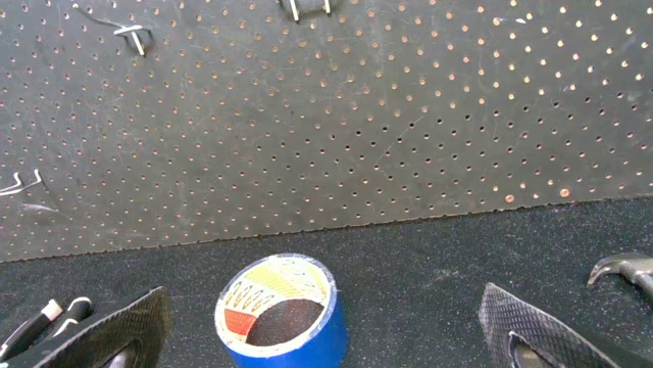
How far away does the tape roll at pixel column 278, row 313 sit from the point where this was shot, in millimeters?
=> 287 mm.
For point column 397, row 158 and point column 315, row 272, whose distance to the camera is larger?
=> Point column 397, row 158.
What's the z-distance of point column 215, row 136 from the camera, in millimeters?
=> 344 mm.
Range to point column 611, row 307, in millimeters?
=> 234 mm.
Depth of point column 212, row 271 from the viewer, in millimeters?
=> 351 mm.
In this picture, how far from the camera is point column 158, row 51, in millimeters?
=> 316 mm.
